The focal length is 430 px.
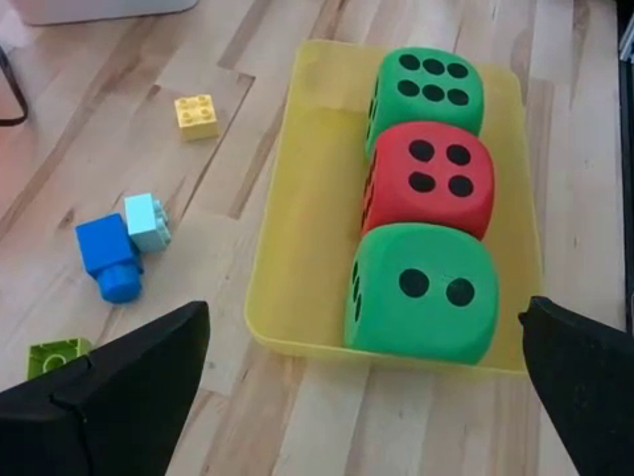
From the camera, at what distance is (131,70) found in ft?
1.37

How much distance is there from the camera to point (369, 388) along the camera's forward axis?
298mm

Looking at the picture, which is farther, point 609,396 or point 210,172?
point 210,172

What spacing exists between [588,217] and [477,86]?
162 mm

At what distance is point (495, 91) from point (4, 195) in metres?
0.41

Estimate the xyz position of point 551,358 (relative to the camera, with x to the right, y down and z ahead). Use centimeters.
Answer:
(5.0, 2.6, 9.0)

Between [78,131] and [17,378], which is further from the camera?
[78,131]

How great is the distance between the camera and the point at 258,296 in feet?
1.06

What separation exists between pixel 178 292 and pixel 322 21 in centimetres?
33.3

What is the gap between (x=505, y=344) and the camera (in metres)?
0.27

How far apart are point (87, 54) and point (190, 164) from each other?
173 millimetres

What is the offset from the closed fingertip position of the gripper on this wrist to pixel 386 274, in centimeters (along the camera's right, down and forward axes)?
(2.8, 0.1, 13.6)

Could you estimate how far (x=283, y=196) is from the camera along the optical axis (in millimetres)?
363

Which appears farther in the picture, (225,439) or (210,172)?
(210,172)

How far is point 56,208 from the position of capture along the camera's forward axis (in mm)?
346

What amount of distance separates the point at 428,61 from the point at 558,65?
225 mm

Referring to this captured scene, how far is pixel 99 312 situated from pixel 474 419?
277 millimetres

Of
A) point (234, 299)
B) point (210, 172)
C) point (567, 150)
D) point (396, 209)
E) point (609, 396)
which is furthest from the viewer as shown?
point (567, 150)

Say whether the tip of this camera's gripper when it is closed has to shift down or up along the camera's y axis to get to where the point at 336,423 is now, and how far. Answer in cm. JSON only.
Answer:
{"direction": "down", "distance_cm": 10.5}

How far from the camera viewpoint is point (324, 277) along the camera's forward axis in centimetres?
33.2

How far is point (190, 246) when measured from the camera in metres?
0.34

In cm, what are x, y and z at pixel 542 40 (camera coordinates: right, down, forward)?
(25.5, -22.4, 47.9)

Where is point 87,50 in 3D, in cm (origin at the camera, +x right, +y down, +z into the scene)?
(-22.7, -18.5, 42.6)

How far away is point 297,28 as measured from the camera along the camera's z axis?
18.12 inches

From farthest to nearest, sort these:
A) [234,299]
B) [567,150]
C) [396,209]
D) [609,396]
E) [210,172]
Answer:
[567,150] → [210,172] → [234,299] → [396,209] → [609,396]

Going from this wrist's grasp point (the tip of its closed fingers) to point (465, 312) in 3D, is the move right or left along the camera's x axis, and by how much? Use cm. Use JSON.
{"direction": "right", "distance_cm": 7.2}

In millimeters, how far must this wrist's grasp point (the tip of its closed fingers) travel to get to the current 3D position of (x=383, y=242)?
151
